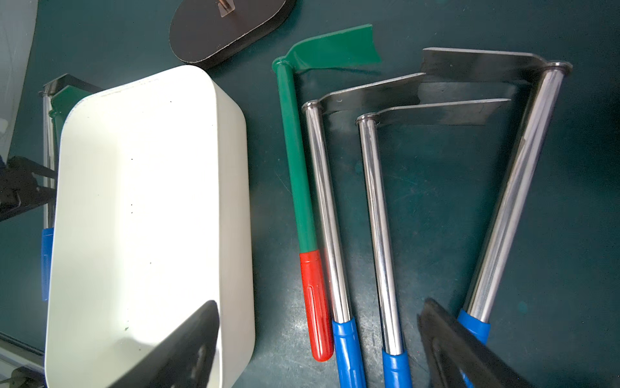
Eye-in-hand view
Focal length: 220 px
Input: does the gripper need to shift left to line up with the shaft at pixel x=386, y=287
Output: No
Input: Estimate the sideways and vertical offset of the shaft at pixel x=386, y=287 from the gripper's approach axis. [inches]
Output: 2.9 in right, 4.0 in down
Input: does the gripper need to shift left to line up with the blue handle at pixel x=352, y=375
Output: No
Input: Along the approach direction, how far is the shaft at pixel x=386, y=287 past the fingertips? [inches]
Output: 4.0 in
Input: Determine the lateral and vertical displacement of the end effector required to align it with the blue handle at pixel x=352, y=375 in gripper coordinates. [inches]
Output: 1.4 in right, 6.9 in down
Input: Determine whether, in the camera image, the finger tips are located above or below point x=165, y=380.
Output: Above
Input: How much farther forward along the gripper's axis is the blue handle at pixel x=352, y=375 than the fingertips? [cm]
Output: 6.0 cm
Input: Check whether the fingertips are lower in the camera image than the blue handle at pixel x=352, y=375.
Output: No
